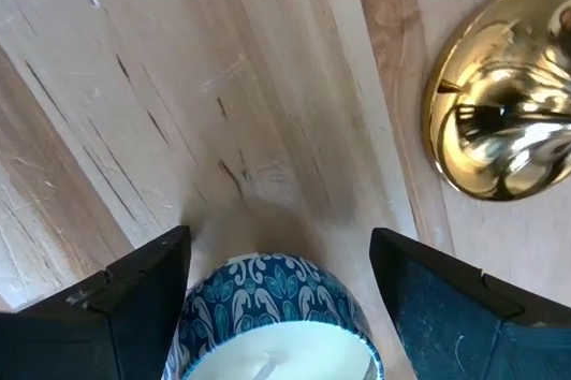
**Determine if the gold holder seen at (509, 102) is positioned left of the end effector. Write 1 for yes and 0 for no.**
0

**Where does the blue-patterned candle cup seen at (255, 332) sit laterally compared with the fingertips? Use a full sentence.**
The side offset from the fingertips to the blue-patterned candle cup seen at (255, 332) works out to 0.9 centimetres to the left.

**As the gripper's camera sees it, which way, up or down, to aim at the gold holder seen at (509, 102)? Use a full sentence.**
For the fingers to point right at the gold holder seen at (509, 102), the wrist-cam view says move up.

